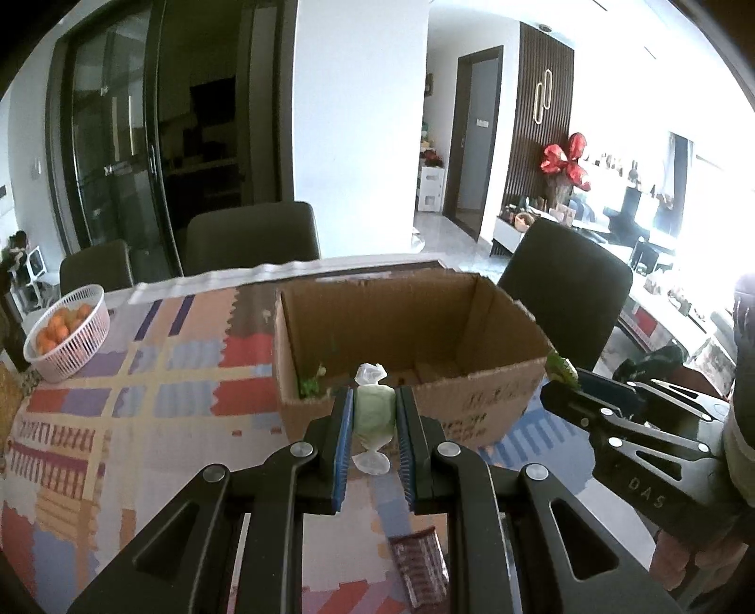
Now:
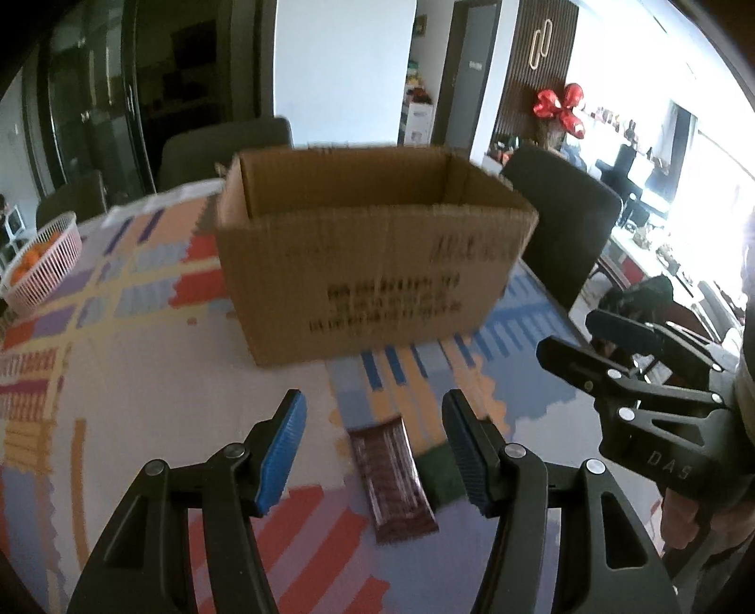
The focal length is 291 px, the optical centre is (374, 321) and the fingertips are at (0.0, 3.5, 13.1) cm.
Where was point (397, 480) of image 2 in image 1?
[430, 576]
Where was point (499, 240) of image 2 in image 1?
[521, 383]
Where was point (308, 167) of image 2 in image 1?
[346, 301]
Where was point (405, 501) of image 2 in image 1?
[437, 590]
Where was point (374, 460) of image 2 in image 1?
[411, 561]
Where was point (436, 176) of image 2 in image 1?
[462, 296]
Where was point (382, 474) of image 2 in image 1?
[418, 572]
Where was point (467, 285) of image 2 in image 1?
[492, 417]
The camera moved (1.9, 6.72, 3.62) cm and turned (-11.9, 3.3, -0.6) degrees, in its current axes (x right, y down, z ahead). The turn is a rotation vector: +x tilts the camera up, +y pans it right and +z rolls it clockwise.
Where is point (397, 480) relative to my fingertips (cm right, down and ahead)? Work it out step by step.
In image 1: (430, 576)
Lens distortion: too large to triangulate
Depth by eye ≈ 18.5 cm
Right of the camera ≈ 1.6 cm
Down from the camera ≈ 11.4 cm
From the fingertips = (right, down, depth) - fingertips = (1.6, 11.4, 18.5) - (0.0, 3.5, 13.1) = (1.6, 7.9, 5.4) cm
Between the fingers? no
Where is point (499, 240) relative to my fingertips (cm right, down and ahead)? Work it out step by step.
In image 1: (521, 383)
Lens distortion: too large to triangulate
Depth by eye ≈ 19.7 cm
Right of the camera ≈ 9.3 cm
Down from the camera ≈ -6.1 cm
From the fingertips = (right, down, depth) - fingertips = (9.3, -6.1, 19.7) - (0.0, 3.5, 13.1) = (9.3, -9.6, 6.6) cm
Between the fingers? no
